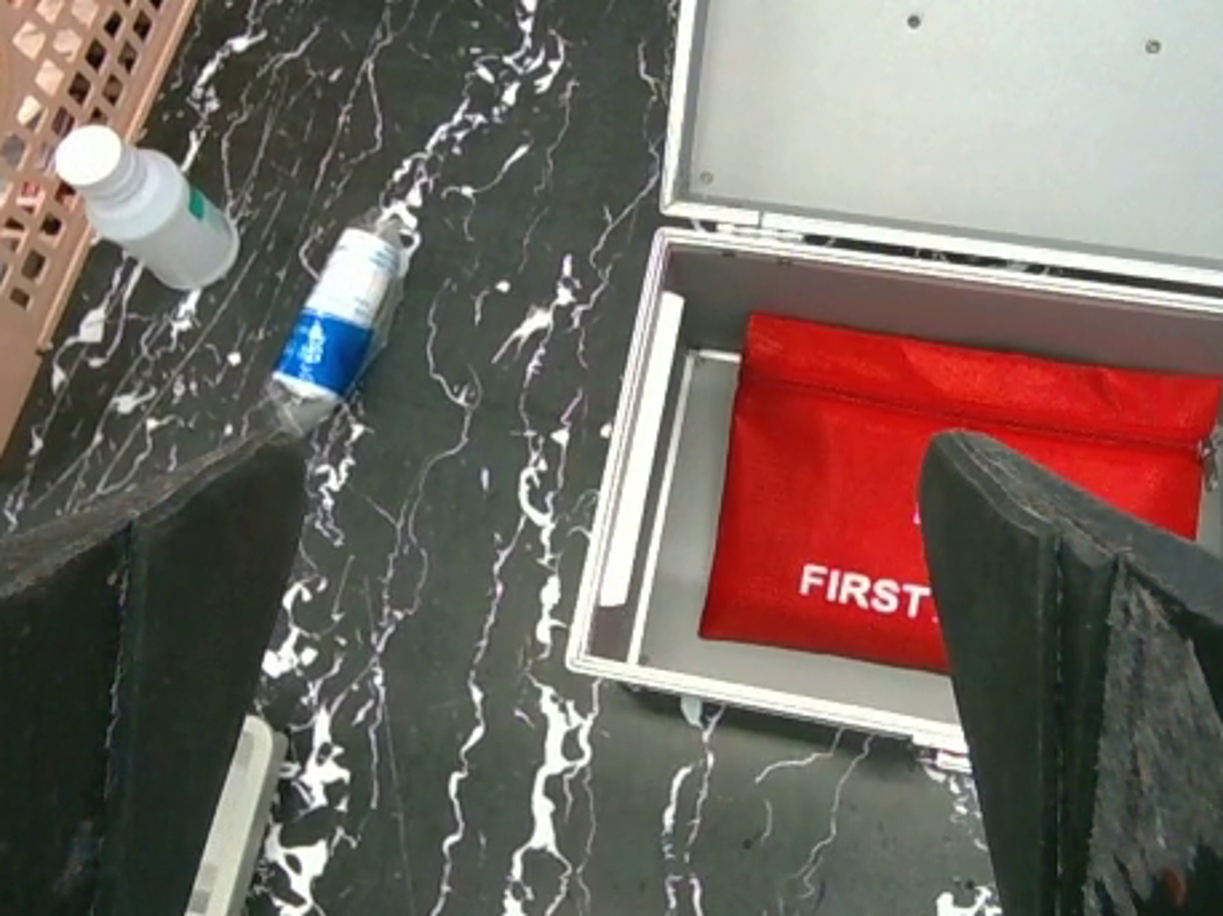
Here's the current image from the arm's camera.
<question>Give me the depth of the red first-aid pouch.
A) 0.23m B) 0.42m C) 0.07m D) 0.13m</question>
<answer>B</answer>
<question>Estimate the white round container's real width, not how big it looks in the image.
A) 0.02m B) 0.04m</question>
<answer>B</answer>
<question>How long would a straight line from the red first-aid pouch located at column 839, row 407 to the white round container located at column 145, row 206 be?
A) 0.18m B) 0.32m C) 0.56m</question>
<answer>B</answer>
